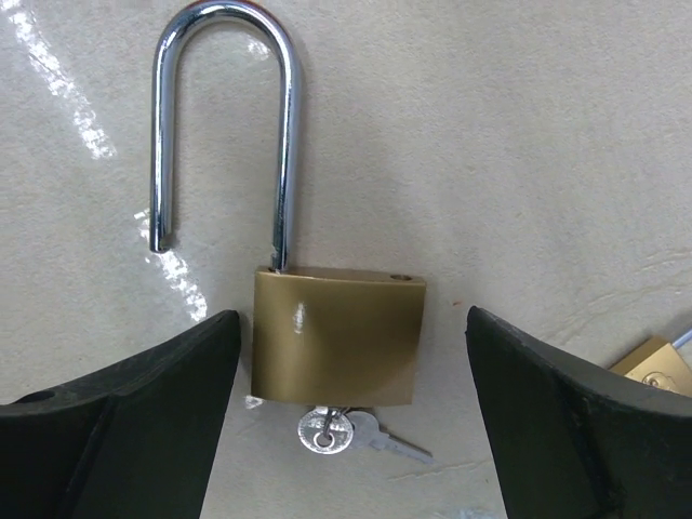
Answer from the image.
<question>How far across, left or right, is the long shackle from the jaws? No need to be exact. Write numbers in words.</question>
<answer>six centimetres left</answer>
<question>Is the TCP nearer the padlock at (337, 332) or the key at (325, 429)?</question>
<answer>the padlock</answer>
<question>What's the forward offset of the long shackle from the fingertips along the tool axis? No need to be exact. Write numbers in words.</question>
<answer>four centimetres</answer>
